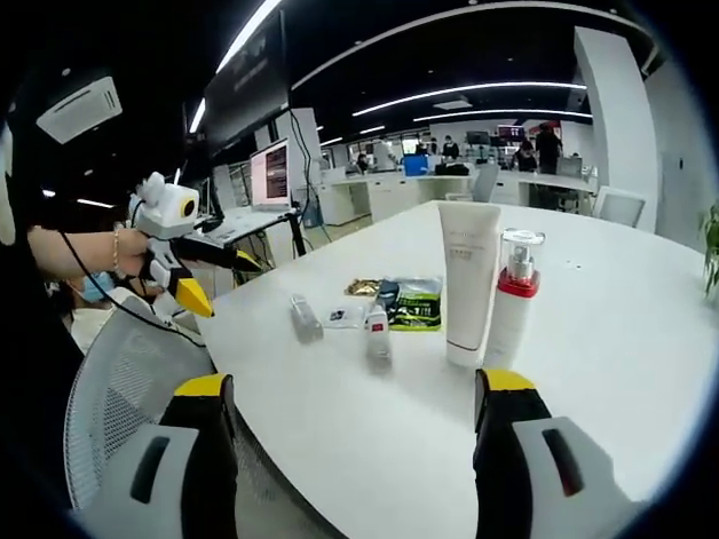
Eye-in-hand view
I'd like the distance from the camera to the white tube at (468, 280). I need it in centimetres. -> 22
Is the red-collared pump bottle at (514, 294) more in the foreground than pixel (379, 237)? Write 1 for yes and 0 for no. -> 1
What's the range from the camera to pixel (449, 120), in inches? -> 197
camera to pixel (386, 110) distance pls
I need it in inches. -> 195
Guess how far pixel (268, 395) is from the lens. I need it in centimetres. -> 26
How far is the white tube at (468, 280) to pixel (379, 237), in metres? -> 0.57
